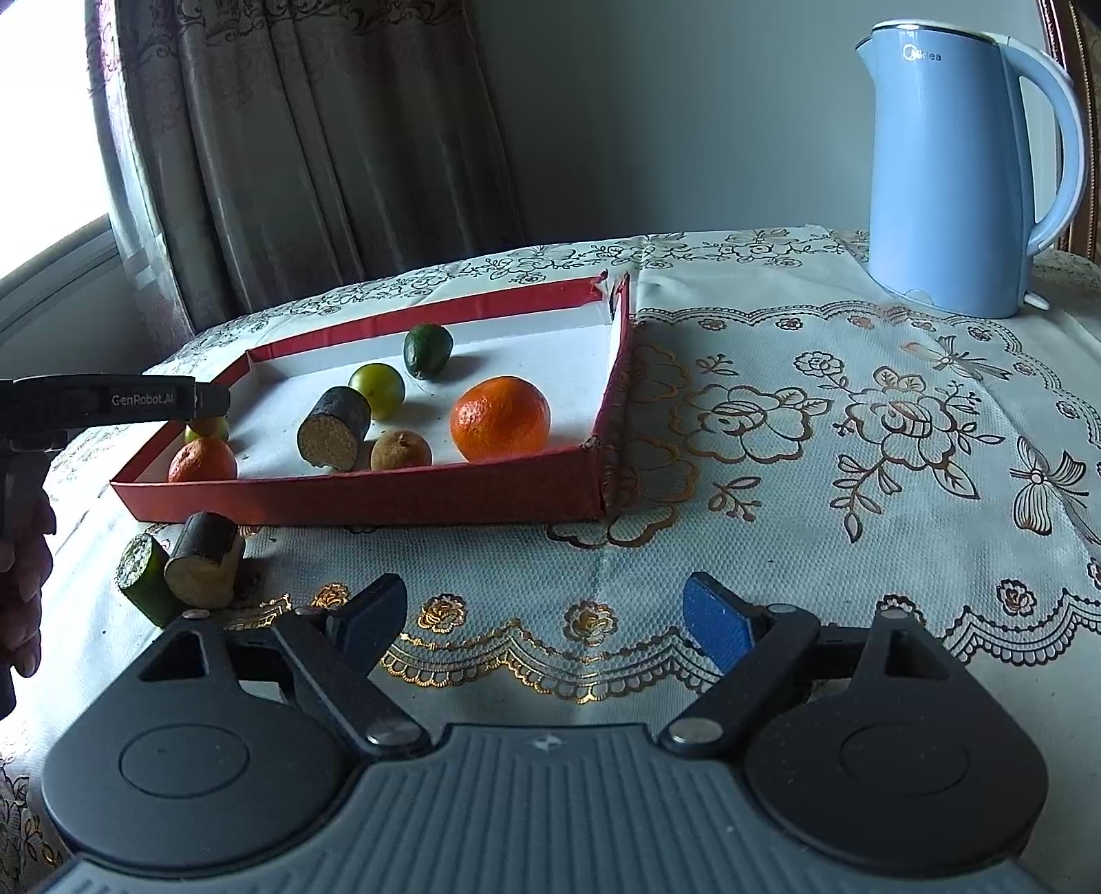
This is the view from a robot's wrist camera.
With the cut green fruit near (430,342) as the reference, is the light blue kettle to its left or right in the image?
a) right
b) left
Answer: a
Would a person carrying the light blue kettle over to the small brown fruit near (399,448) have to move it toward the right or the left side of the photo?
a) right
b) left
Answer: b
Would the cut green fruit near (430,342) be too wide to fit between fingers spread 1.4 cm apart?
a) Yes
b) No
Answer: a
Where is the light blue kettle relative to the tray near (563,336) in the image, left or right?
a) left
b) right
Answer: b
